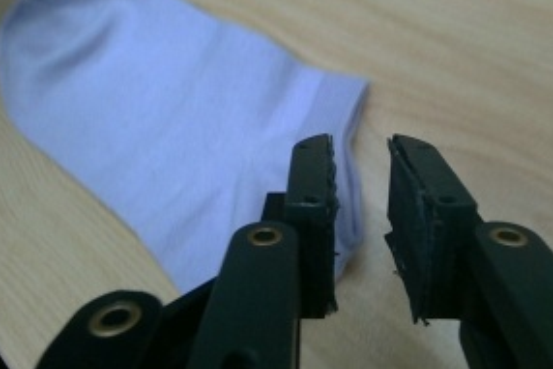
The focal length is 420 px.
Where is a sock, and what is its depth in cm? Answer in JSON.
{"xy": [167, 103], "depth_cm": 16.1}
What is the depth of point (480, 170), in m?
0.134
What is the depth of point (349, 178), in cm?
12.7
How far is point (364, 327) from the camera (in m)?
0.117
